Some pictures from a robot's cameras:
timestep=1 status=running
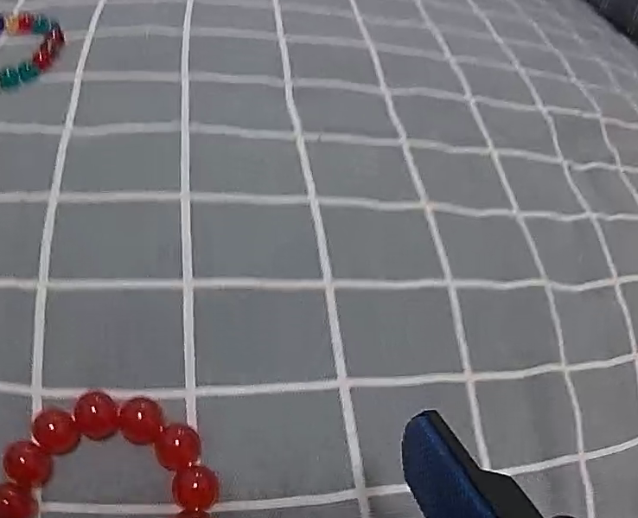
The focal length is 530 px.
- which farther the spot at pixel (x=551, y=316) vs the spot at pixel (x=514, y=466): the spot at pixel (x=551, y=316)
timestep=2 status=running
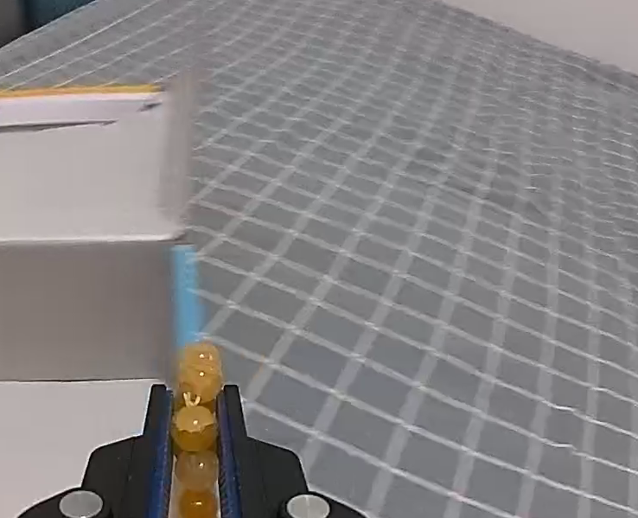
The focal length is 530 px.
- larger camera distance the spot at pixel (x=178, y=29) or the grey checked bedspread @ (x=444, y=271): the spot at pixel (x=178, y=29)
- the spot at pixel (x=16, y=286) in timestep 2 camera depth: 25 centimeters
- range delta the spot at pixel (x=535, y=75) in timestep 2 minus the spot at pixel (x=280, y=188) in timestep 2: 37 centimeters
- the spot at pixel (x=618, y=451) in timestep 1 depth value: 18 centimeters
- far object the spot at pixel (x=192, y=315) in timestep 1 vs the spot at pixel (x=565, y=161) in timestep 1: the spot at pixel (x=565, y=161) in timestep 1
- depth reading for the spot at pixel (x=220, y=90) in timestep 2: 69 centimeters
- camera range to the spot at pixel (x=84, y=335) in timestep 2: 28 centimeters
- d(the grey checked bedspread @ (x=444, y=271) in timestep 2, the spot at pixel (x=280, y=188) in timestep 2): 18 centimeters
